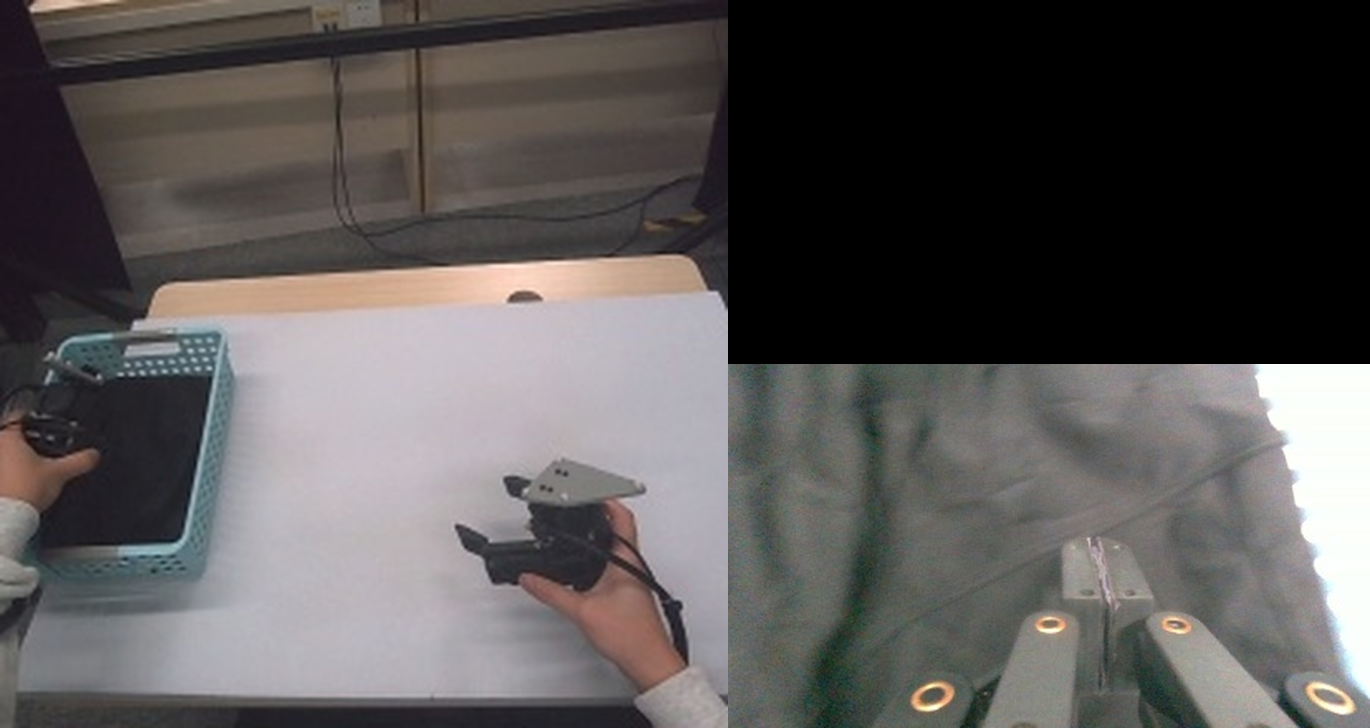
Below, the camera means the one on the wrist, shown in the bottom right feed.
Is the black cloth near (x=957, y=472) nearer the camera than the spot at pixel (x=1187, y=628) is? No
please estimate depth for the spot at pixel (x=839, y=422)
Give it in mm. About 171mm
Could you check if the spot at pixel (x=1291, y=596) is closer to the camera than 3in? No
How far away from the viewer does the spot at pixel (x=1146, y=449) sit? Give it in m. About 0.175m
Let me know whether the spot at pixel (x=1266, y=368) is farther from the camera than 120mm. Yes
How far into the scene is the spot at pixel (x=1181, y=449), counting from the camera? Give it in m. About 0.174m
